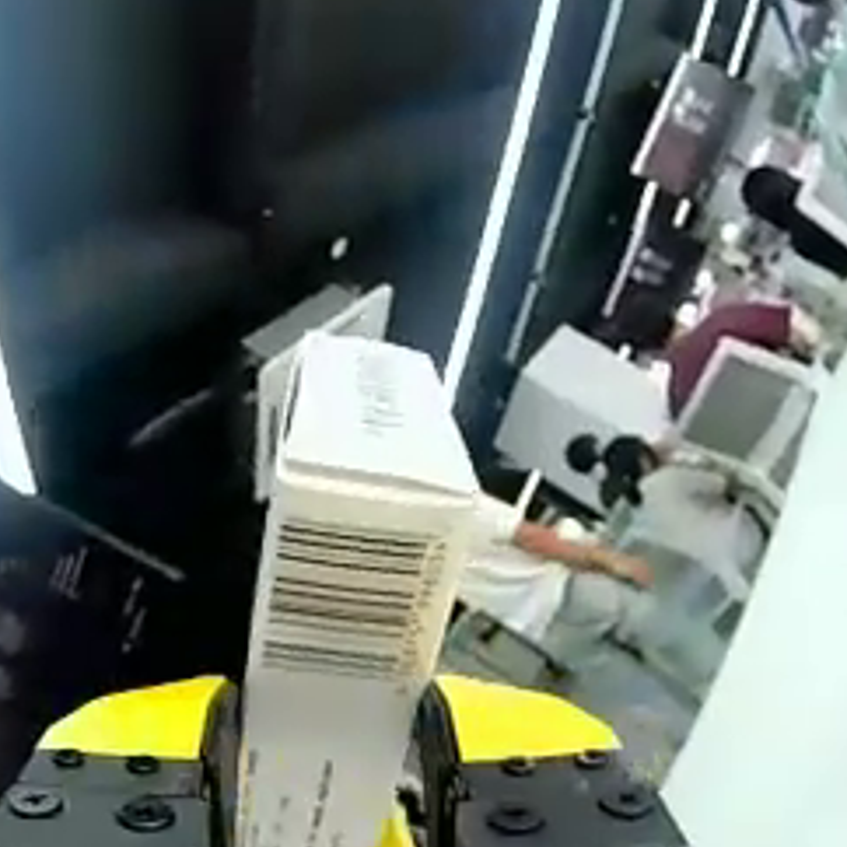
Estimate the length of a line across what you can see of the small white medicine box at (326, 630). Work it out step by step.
Actual span ≈ 2.7 cm
Opposite edges: (252, 618), (439, 650)
Span in pixels = √((439 - 252)² + (650 - 618)²) = 190 px
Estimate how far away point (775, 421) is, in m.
2.048
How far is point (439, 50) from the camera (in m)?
3.480
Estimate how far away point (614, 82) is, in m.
4.812
